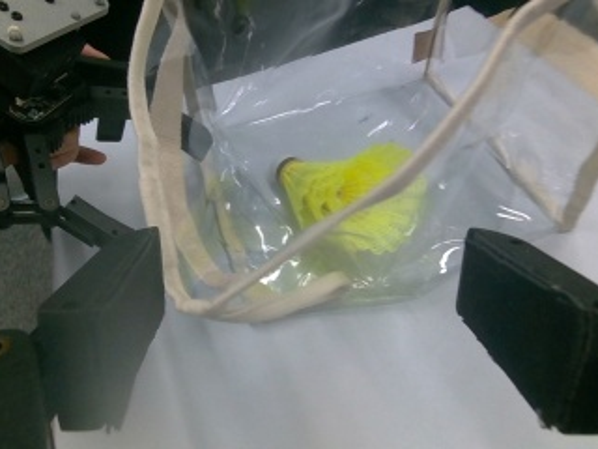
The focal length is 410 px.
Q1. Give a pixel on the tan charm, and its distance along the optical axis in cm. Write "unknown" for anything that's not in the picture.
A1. unknown

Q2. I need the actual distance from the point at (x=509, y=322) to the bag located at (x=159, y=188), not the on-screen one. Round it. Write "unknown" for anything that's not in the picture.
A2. 14 cm.

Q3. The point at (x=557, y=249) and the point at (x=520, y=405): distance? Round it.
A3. 12 cm.

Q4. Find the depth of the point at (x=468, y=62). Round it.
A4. 43 cm.

